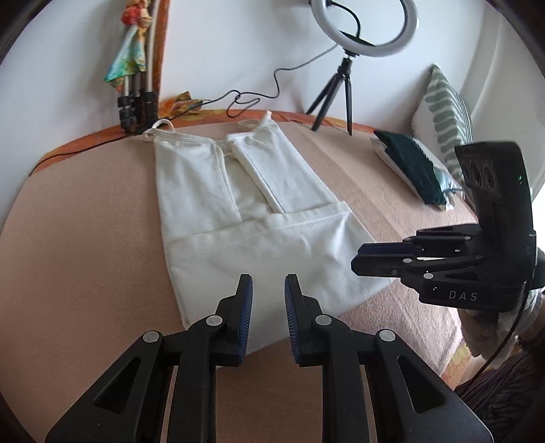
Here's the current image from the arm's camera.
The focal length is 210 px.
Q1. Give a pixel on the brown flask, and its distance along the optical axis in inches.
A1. No brown flask in this image.

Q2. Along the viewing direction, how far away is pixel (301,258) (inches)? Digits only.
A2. 7.4

